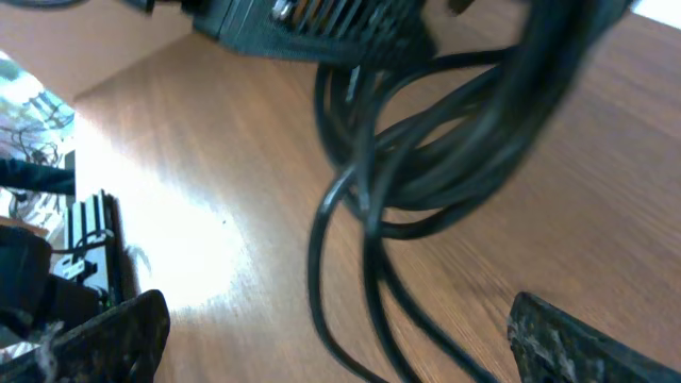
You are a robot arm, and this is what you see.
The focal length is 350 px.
- From this vantage point, how far off is the point at (65, 46)? Answer in millimeters. Roughly is fine. Return JSON.
- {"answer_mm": 669}
- I want to know how far the point at (65, 140) is from the camera. Answer in millimeters. Roughly is fine. Return JSON.
- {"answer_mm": 2179}
- How much distance separates the camera from the point at (268, 292)? Answer in millimeters. Roughly is fine. Return JSON.
- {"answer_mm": 368}
- how far between the point at (304, 290) and the point at (268, 292)
Answer in millimeters. Roughly is fine. Return JSON.
- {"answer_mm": 41}
- Out of the point at (239, 334) and the point at (467, 40), which is closer in? Return JSON.
- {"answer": "point at (239, 334)"}
- What is the direct line distance between the point at (467, 40) and the point at (239, 334)? Answer in millimeters. Roughly is fine. Return JSON.
- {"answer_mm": 498}
- How far is it from the point at (65, 140) over to the point at (275, 297)? Answer in millimeters. Roughly is fine. Return JSON.
- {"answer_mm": 2502}
